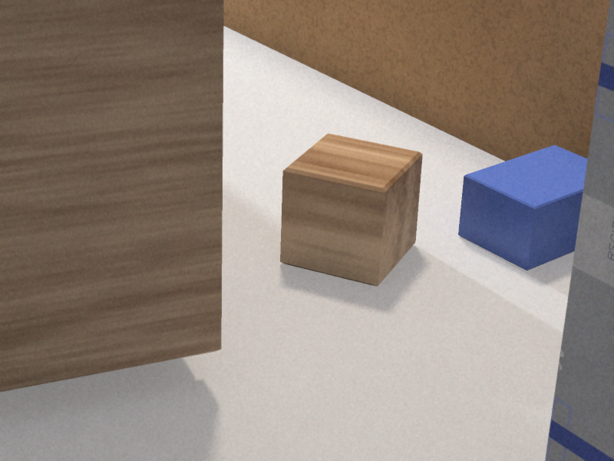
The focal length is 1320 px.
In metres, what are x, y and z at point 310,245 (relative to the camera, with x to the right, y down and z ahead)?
(0.001, 0.004, 0.378)

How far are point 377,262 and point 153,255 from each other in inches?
3.49

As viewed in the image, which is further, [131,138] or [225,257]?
[225,257]

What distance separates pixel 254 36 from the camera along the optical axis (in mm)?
567

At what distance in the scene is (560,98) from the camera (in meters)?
0.431

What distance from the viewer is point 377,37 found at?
19.68 inches

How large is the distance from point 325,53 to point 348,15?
0.023m

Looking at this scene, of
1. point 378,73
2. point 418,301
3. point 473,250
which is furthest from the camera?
point 378,73

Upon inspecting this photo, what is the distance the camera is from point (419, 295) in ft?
1.218

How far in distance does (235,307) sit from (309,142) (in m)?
0.121

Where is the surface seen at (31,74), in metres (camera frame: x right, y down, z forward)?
(-0.057, -0.032, 0.271)

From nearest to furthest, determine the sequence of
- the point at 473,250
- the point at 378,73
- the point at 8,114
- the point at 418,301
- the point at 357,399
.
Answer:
1. the point at 8,114
2. the point at 357,399
3. the point at 418,301
4. the point at 473,250
5. the point at 378,73

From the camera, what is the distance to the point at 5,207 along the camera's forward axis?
0.281m

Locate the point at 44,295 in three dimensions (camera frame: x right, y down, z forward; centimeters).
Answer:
(-5.9, 1.4, 29.4)

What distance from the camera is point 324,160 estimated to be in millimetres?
377

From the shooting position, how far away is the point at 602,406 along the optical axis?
264 millimetres

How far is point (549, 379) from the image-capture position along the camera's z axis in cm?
33.4

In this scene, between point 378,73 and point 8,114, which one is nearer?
point 8,114

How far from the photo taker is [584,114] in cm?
42.4

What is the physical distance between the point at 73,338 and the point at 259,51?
0.274 metres

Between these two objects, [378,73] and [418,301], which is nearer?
[418,301]

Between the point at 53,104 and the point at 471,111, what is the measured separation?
0.222 metres

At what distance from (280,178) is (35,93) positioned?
0.569 ft
